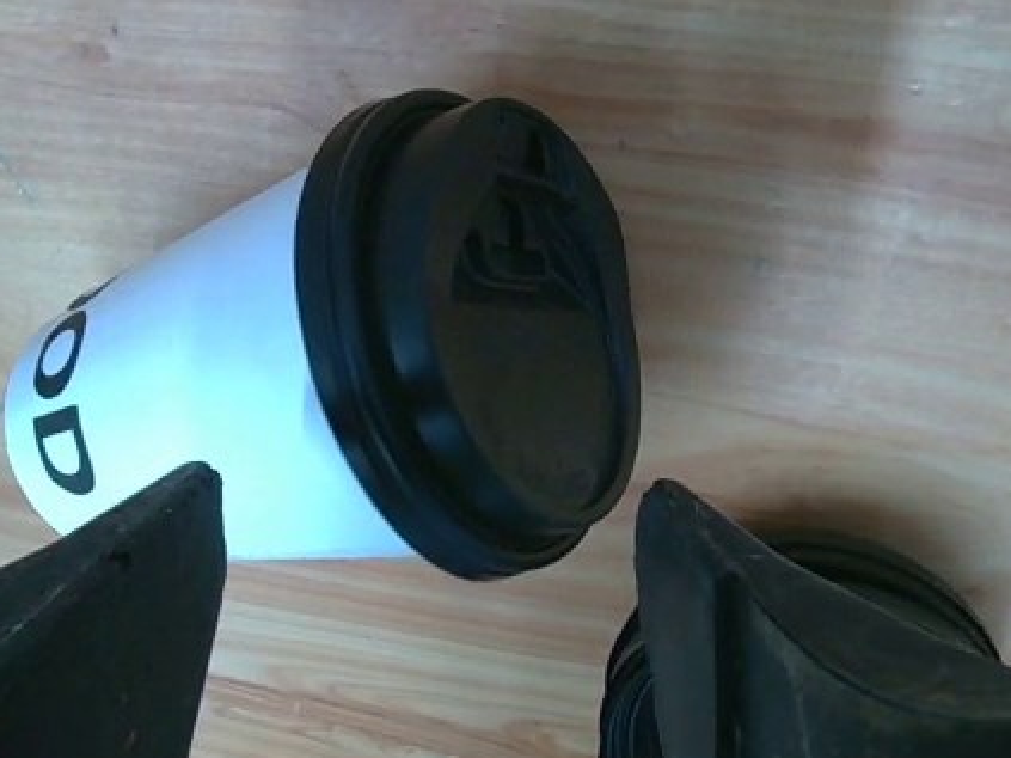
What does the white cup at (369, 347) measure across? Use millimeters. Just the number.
76

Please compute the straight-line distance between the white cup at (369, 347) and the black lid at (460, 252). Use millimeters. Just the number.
22

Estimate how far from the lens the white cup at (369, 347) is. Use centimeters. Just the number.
15.4

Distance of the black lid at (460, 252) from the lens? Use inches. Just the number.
6.3

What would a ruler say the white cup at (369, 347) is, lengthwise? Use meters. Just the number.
0.116

